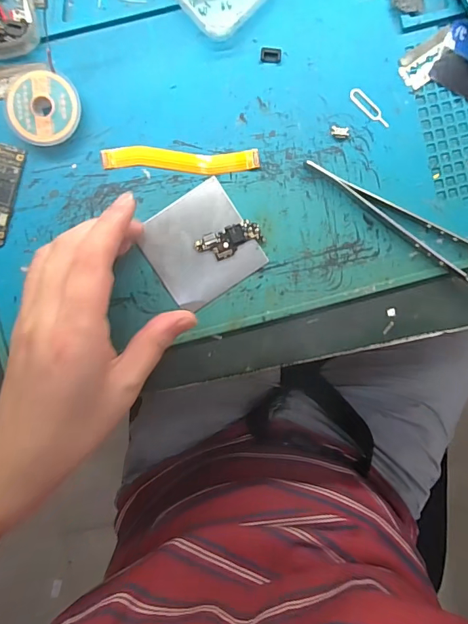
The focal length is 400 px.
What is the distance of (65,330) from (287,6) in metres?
0.241

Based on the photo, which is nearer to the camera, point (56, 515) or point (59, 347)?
point (59, 347)

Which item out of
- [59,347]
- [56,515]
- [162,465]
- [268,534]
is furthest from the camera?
[56,515]

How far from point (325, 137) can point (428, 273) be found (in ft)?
0.375

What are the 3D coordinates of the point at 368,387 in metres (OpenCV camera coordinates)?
(0.174, 0.098, 0.523)

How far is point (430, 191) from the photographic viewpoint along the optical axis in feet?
0.896

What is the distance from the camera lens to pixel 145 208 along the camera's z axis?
267 mm

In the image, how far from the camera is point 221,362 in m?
0.278

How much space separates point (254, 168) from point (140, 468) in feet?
1.269

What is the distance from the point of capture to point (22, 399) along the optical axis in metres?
0.213

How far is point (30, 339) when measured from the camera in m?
0.210

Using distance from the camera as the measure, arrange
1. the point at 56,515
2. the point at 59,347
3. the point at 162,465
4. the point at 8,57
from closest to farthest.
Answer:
the point at 59,347 < the point at 8,57 < the point at 162,465 < the point at 56,515

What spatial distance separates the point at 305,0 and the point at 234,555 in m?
0.402

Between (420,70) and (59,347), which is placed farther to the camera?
(420,70)

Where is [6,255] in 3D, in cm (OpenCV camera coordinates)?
(-15.0, -3.7, 26.8)

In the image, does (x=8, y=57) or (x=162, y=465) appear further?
(x=162, y=465)

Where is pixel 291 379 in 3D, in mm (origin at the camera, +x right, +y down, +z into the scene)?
(81, 96, 570)

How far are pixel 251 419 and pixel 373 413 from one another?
16.7cm

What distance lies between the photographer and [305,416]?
497 mm

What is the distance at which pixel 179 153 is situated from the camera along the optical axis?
0.267m

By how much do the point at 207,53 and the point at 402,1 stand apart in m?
0.129

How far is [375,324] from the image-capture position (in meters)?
0.279

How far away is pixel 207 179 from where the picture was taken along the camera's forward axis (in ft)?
0.878
